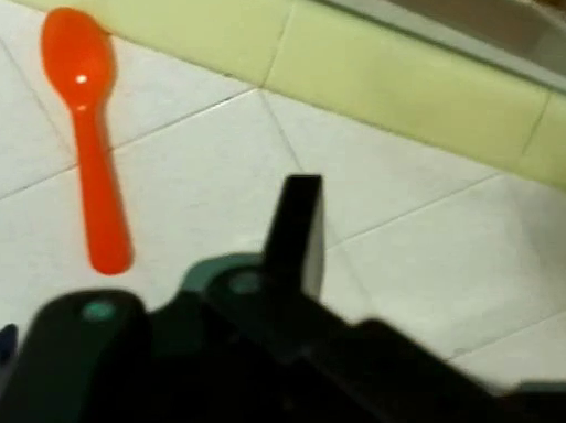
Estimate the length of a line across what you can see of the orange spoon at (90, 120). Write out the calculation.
Physical size: about 15.3 cm
Endpoints: (66, 8), (123, 271)
Size in the image = sqrt((123 - 66)^2 + (271 - 8)^2) = 269 px
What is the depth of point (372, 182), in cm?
47.3
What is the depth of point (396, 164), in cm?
47.1
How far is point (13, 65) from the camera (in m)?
0.425
